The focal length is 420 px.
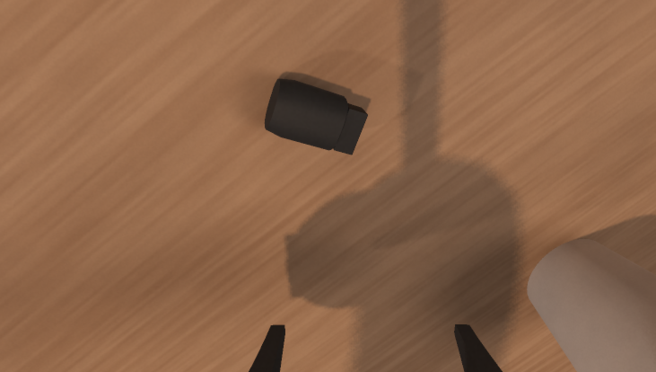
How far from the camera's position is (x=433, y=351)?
0.251 m

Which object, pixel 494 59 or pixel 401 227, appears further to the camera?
pixel 401 227

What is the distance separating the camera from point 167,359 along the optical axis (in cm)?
21.3

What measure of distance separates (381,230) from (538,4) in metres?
0.118

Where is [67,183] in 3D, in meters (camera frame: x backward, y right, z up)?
(-0.164, -0.099, 0.001)

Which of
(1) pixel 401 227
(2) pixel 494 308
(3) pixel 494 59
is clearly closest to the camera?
(3) pixel 494 59

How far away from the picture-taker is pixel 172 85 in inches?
6.08

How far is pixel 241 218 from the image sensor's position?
185 millimetres

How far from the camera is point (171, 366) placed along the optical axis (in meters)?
0.215

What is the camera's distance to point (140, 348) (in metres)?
0.206

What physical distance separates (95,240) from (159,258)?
0.084ft

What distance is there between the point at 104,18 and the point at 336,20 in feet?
0.257

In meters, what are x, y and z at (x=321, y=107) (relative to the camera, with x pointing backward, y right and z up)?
(-0.149, -0.002, 0.028)

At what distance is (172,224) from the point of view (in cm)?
18.0

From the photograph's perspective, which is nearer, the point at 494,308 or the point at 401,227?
the point at 401,227

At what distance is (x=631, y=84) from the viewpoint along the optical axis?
0.629 ft

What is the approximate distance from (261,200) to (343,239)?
0.045 meters
